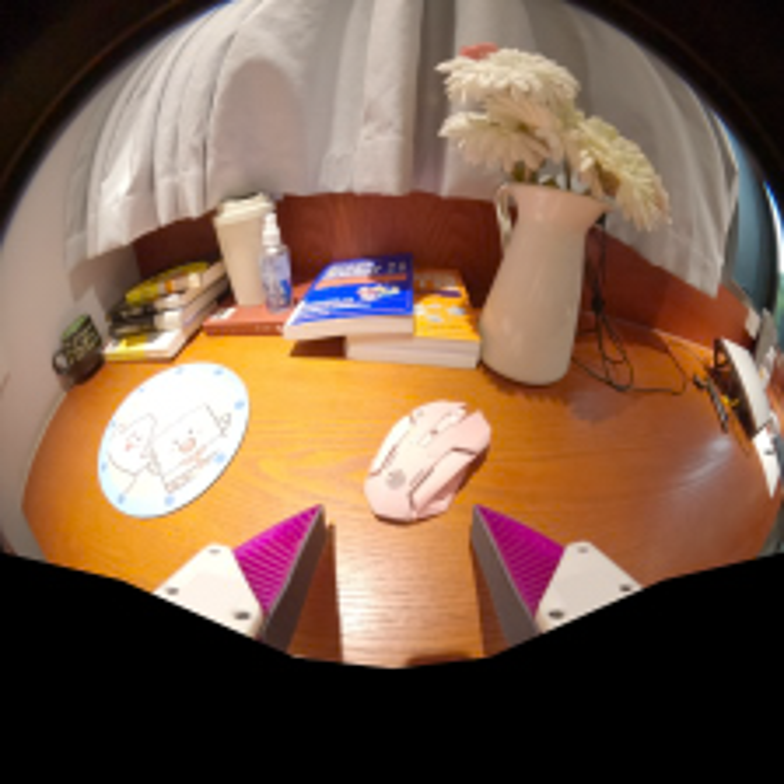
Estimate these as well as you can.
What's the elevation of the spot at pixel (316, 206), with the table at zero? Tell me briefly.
Its height is 0.147 m.
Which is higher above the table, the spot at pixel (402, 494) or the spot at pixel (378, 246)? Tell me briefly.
It's the spot at pixel (378, 246).
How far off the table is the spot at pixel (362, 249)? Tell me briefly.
Its height is 0.070 m.
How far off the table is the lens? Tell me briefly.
The camera is at 0.212 m.
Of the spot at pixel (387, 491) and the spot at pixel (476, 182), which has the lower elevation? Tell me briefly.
The spot at pixel (387, 491) is lower.
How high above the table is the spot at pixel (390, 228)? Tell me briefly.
It's 0.108 m up.
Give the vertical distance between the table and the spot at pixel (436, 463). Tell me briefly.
Its height is 0.034 m.
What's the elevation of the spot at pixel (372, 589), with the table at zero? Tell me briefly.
Its height is 0.000 m.
